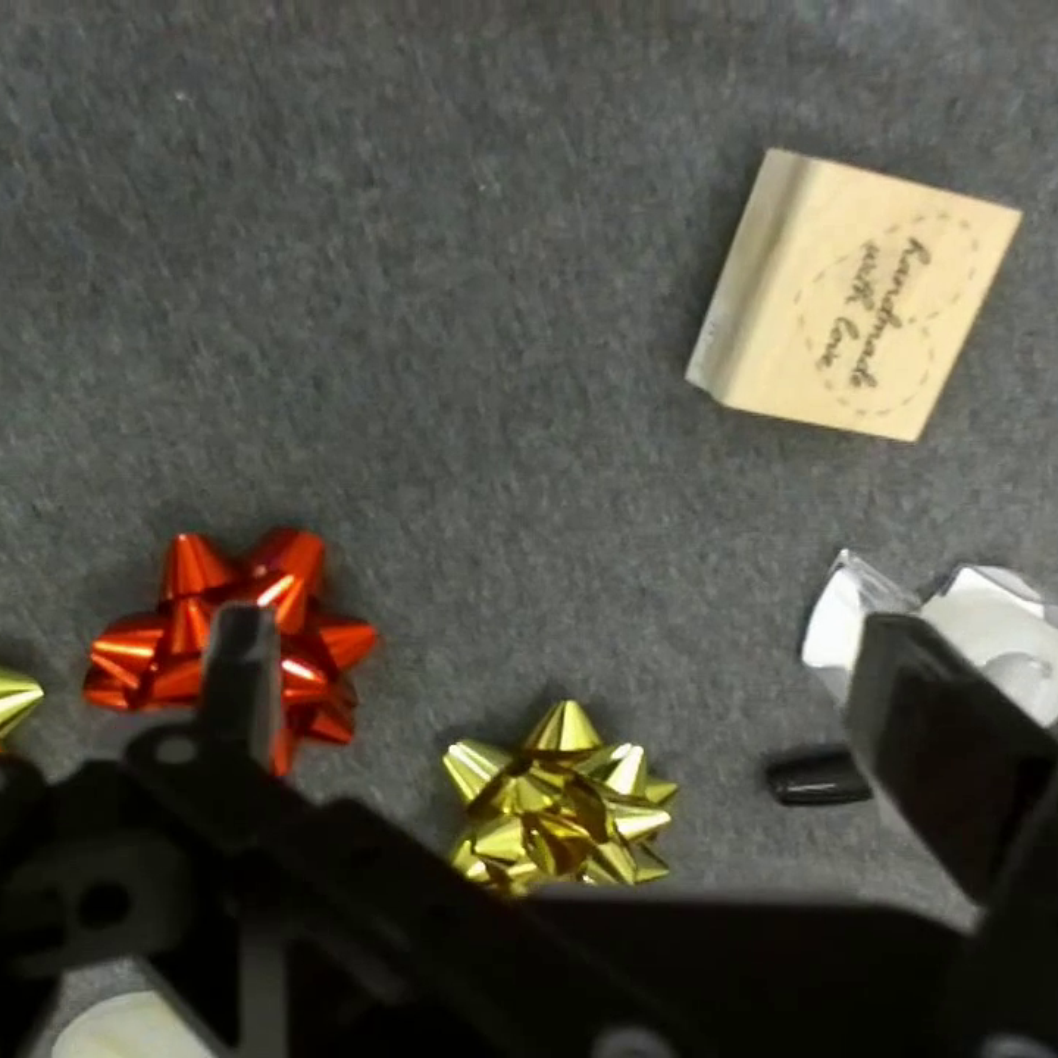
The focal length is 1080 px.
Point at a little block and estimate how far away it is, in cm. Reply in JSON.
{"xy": [875, 301], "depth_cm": 22.3}
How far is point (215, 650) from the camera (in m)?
0.14
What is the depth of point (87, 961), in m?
0.12
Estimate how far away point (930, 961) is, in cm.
8.8
